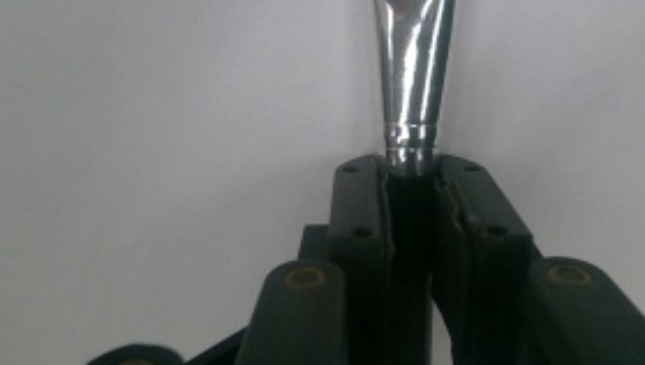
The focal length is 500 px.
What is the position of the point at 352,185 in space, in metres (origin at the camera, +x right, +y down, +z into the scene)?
(0.005, 0.001, 0.082)

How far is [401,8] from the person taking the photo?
0.077 m

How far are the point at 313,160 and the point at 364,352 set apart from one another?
46 millimetres

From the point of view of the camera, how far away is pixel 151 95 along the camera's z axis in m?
0.106

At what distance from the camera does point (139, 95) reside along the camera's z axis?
10.7 centimetres

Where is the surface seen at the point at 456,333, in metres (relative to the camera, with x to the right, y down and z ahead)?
(0.021, 0.023, 0.077)

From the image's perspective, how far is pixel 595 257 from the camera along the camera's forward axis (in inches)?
4.27

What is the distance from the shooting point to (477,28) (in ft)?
0.317

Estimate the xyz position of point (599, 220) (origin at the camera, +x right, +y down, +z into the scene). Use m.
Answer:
(0.061, 0.008, 0.106)

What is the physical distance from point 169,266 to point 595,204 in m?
0.096

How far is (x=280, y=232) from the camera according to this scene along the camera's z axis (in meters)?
0.113

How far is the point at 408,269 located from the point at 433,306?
13 mm

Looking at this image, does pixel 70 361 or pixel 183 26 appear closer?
pixel 183 26

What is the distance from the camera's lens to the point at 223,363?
65 millimetres

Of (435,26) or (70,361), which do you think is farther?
(70,361)

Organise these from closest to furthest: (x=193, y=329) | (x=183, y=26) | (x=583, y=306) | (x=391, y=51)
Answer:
(x=583, y=306), (x=391, y=51), (x=183, y=26), (x=193, y=329)

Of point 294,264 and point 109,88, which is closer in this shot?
point 294,264

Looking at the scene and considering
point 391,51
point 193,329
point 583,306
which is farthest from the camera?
point 193,329

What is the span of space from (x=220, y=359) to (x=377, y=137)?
0.156ft

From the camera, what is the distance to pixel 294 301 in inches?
2.50

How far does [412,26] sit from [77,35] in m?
0.069

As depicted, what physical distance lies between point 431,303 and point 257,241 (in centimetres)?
4.2

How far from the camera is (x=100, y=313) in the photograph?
0.123 meters
